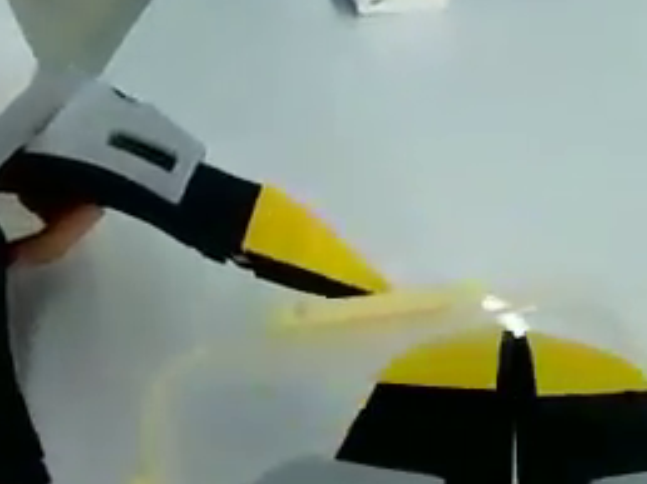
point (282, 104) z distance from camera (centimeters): 37.8
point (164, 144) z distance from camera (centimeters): 15.9
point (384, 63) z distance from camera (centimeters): 41.8
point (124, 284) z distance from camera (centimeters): 26.3
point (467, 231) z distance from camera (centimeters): 27.2
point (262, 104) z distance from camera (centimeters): 37.9
